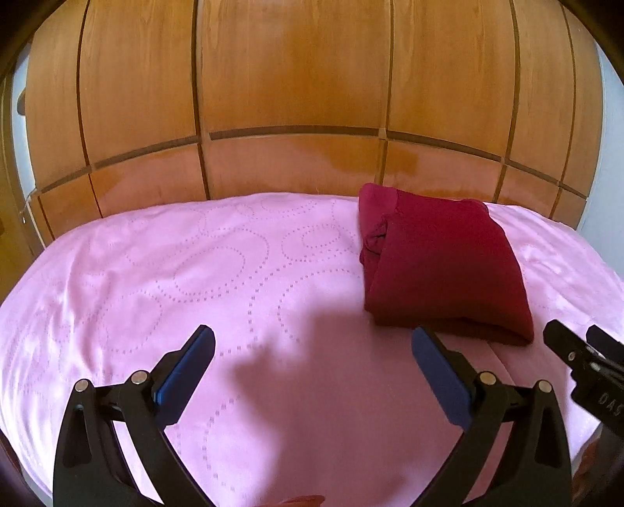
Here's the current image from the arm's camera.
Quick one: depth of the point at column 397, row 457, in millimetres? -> 133 millimetres
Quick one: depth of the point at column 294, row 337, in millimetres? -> 228 millimetres
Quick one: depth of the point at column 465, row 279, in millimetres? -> 202 millimetres
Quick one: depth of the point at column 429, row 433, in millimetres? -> 145 millimetres
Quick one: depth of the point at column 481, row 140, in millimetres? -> 430 millimetres
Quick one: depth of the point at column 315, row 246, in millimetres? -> 345 millimetres
